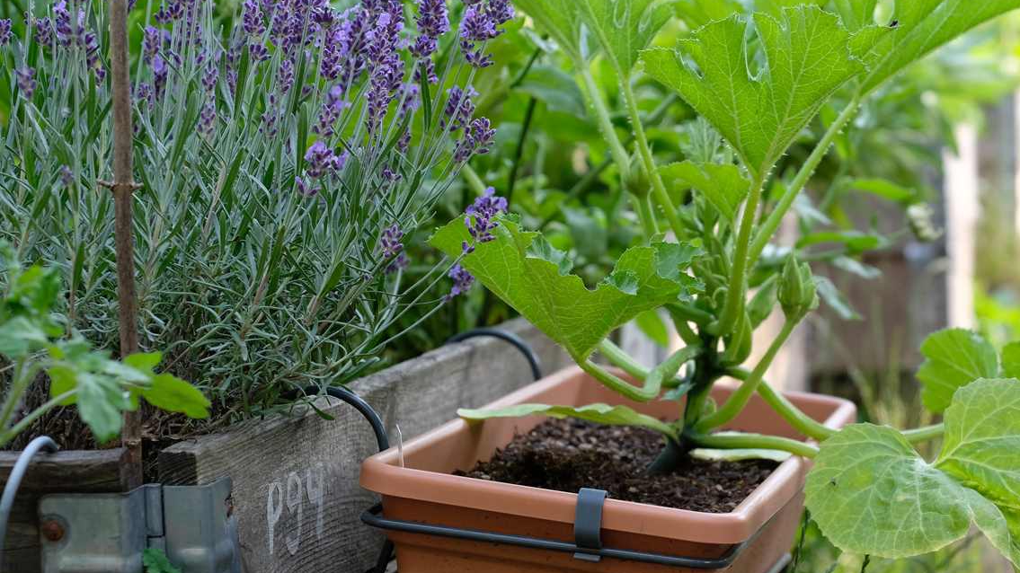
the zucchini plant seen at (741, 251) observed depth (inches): 46
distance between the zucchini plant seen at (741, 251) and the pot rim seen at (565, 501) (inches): 10
